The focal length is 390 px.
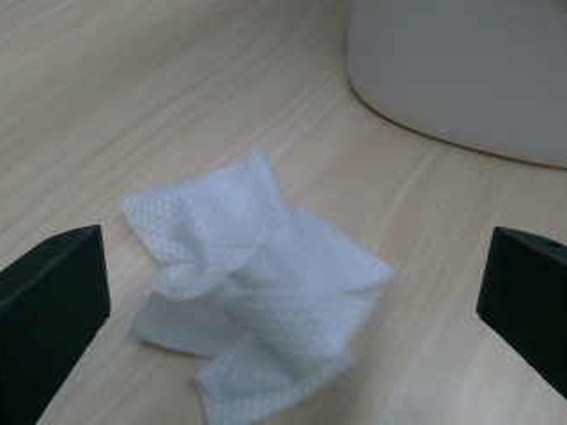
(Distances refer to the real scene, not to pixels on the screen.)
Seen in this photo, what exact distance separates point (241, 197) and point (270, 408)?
3.48 inches

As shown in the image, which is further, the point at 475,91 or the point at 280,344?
the point at 475,91

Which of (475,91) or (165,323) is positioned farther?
(475,91)

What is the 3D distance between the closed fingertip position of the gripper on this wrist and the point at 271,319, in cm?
2.9

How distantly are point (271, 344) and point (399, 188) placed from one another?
4.35 inches

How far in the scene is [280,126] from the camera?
22.1cm

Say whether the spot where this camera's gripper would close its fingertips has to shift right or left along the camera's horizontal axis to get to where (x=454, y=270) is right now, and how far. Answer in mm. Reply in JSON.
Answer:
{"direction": "right", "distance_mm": 74}

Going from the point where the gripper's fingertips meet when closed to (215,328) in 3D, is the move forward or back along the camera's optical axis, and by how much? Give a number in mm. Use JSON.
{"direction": "forward", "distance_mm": 26}

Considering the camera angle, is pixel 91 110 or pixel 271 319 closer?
pixel 271 319

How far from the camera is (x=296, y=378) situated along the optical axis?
134 mm

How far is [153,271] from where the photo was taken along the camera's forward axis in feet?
0.553

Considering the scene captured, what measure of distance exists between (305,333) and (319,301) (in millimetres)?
11

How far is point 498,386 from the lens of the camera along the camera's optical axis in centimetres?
15.0

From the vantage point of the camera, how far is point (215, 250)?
6.20 inches

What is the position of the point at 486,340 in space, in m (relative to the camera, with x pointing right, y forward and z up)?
(0.081, 0.159, -0.052)

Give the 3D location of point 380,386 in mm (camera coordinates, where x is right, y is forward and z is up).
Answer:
(36, 147, -66)

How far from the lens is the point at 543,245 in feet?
0.253

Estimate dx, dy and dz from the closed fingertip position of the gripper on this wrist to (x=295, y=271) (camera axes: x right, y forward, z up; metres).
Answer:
(0.001, 0.015, -0.012)

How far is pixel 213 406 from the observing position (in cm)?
13.7

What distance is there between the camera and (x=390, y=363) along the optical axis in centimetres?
15.2

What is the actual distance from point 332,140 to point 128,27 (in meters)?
0.180

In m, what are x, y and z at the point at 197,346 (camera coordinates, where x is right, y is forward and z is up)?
(-0.033, 0.145, -0.051)

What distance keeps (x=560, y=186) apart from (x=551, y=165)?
0.012 m

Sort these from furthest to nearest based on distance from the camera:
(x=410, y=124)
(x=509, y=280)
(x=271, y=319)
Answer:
(x=410, y=124)
(x=271, y=319)
(x=509, y=280)

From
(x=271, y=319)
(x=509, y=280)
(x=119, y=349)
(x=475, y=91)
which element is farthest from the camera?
(x=475, y=91)

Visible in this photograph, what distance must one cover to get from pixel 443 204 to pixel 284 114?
0.101 meters

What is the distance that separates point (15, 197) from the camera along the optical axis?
187mm
